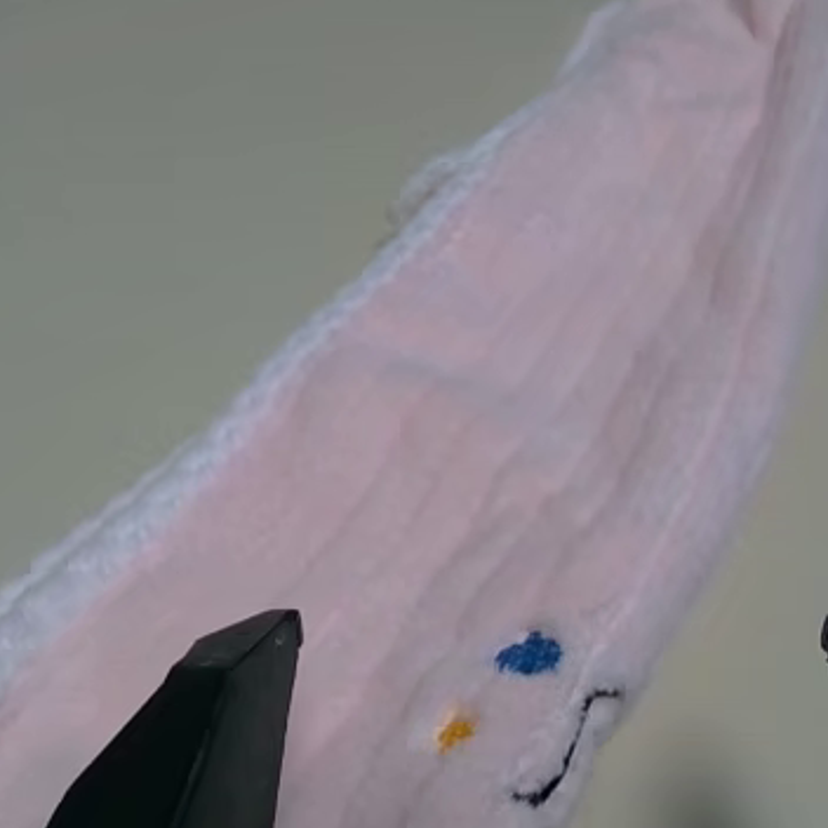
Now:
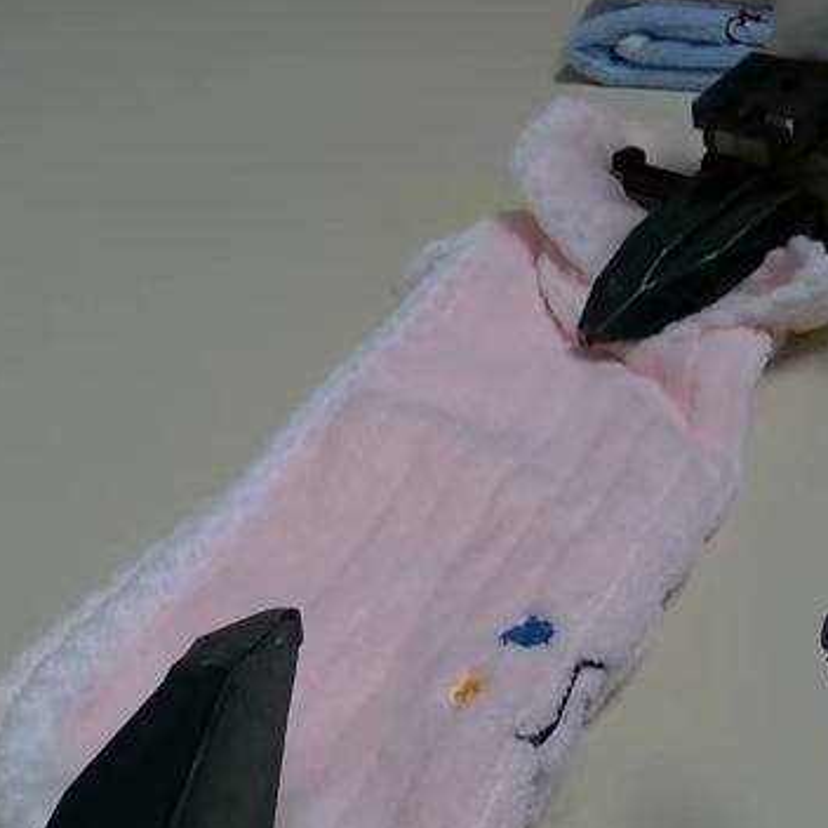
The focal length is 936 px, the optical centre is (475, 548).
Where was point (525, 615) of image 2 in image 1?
[526, 630]
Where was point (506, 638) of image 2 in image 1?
[503, 661]
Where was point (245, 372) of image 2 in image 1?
[214, 312]
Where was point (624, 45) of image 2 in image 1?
out of view
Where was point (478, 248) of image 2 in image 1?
[491, 168]
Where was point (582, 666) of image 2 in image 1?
[593, 698]
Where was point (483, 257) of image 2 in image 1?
[496, 180]
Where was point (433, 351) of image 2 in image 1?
[431, 295]
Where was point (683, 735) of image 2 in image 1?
[714, 785]
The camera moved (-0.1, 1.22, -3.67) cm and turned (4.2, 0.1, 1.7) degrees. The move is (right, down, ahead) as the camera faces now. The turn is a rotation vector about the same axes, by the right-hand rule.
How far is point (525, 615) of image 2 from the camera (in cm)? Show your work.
In image 1: (526, 630)
Lens distortion: small
Without the rotation = (526, 630) rotated by (-4.2, -0.1, -1.7) degrees = (528, 698)
Parallax in y = 698 - 615 = 83 px
Pixels from centre = 698 - 548 = 150 px
Depth = (focal length * move down - pixels from centre * move ahead) / parallax = (936 * 1.22 - 150 * (-3.67)) / 83 = (1141.92 - (-550.5)) / 83 = 1692.42 / 83 = 20.4 cm
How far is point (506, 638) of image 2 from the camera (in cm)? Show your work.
In image 1: (503, 661)
Lens distortion: small
Without the rotation = (503, 661) rotated by (-4.2, -0.1, -1.7) degrees = (506, 730)
Parallax in y = 730 - 638 = 92 px
Pixels from centre = 730 - 548 = 182 px
Depth = (focal length * move down - pixels from centre * move ahead) / parallax = (936 * 1.22 - 182 * (-3.67)) / 92 = (1141.92 - (-667.94)) / 92 = 1809.86 / 92 = 19.7 cm
